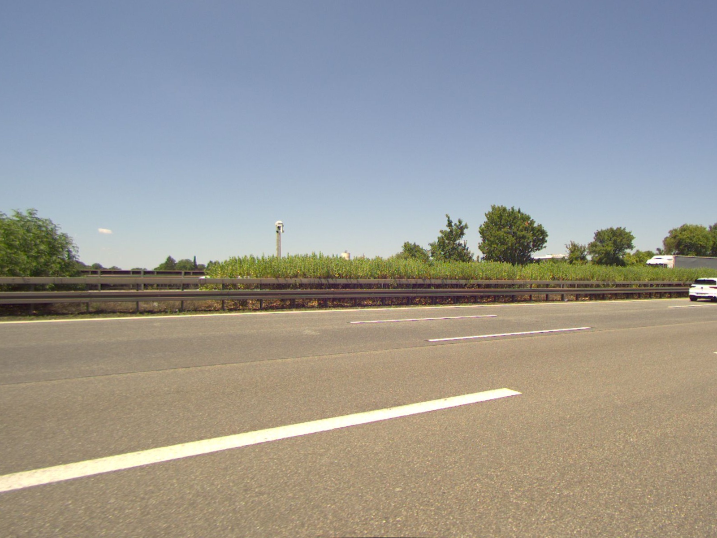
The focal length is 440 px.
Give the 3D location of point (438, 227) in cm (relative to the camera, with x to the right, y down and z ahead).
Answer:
(952, -467, 5142)

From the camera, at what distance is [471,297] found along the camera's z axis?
2186 cm

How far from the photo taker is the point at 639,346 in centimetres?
879

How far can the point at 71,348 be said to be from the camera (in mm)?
8011

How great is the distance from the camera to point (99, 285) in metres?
16.7

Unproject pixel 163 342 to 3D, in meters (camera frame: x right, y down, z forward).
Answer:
(-3.72, 1.35, 8.67)

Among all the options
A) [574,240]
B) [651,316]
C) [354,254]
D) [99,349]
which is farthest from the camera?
[574,240]

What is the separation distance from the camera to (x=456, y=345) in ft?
29.1

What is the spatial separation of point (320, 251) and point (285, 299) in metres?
2.96

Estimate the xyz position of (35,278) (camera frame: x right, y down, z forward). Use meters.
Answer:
(-9.28, 0.27, 13.32)

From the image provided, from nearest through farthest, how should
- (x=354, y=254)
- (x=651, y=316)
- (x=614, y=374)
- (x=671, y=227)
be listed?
(x=614, y=374) < (x=651, y=316) < (x=354, y=254) < (x=671, y=227)

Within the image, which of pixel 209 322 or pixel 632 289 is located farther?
pixel 632 289

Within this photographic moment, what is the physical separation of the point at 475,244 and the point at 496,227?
11.6 ft

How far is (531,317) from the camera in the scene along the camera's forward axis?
13.9 m

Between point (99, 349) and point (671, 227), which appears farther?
point (671, 227)

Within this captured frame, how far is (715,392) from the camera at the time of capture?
545 cm

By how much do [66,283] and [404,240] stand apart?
36.8 m

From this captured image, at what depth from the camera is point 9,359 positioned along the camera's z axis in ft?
23.3

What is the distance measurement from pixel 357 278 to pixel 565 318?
321 inches

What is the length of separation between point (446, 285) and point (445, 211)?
3153 cm

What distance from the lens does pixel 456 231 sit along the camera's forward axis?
51.4 m

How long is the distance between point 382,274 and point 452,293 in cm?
390

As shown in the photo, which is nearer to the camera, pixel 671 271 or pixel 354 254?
pixel 354 254
